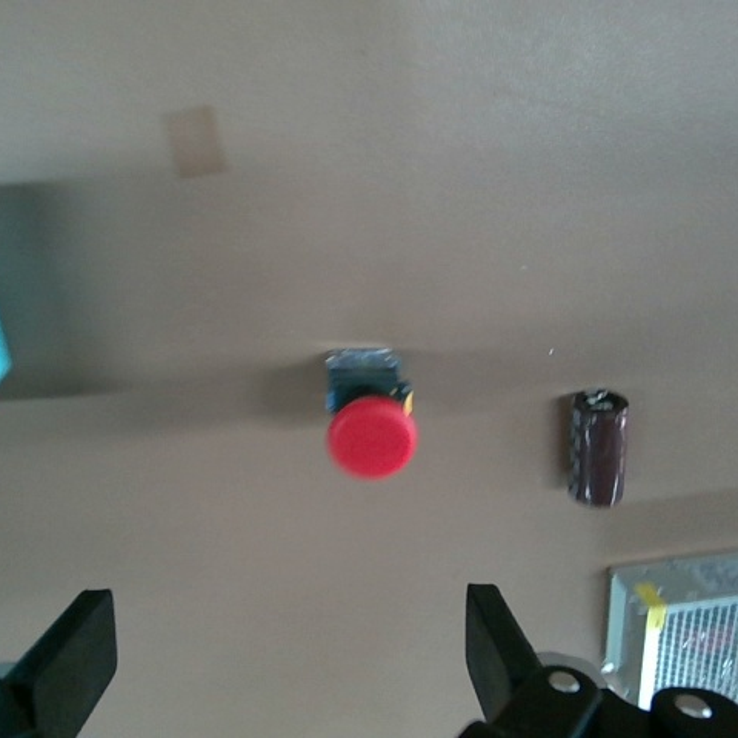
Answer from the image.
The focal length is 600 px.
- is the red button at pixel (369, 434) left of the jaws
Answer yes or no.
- No.
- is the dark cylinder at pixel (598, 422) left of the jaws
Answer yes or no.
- No.
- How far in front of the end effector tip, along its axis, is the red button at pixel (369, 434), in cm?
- About 9.3 centimeters.
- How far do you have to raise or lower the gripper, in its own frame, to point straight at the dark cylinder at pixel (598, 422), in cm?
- 2.5 centimeters up.
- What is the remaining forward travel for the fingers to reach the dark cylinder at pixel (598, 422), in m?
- About 0.151 meters.
